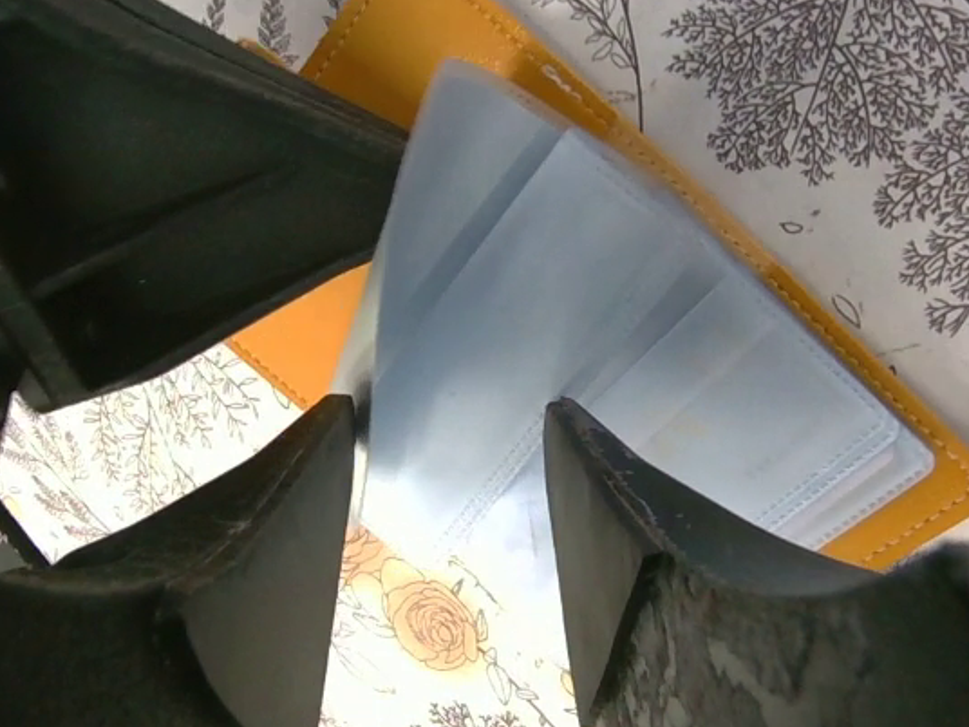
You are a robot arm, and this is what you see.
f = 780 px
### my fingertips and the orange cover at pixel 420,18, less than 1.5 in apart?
no

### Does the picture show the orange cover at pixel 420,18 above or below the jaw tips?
above

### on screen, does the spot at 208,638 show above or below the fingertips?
below

